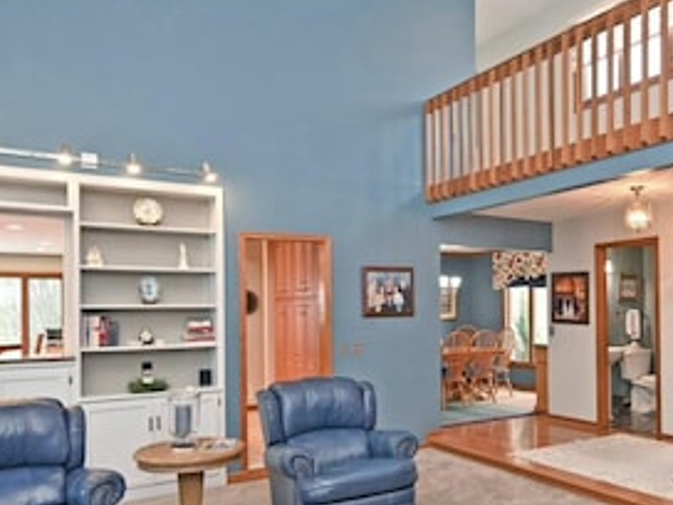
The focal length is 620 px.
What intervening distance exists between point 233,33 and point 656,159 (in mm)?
3833

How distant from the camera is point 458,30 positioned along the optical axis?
281 inches

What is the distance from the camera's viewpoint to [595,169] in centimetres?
459

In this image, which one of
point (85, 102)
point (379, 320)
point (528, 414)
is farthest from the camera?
point (528, 414)

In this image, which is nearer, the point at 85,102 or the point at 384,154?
the point at 85,102

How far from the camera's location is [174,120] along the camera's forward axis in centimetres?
566

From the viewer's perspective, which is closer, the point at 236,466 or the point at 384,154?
the point at 236,466

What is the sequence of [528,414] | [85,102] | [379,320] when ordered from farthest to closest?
[528,414] > [379,320] > [85,102]

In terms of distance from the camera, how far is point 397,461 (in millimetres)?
3910

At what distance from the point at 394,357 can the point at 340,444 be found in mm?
2352

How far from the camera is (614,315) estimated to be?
7.07 meters

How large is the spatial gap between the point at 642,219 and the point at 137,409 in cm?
428

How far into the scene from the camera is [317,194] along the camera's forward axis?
243 inches

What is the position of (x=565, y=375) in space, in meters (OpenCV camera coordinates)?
(2.78, 1.48, 7.04)

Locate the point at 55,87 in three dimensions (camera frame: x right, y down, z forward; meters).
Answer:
(-2.06, -1.21, 5.30)

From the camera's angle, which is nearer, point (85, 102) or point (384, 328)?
point (85, 102)

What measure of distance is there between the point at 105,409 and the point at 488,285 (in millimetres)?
7170

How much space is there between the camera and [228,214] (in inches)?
228

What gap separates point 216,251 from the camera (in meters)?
5.44

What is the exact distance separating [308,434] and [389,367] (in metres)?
2.27

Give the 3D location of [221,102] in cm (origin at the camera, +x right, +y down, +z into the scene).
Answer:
(-93, -128, 585)

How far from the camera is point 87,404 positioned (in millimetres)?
4902

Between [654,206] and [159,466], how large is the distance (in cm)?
512
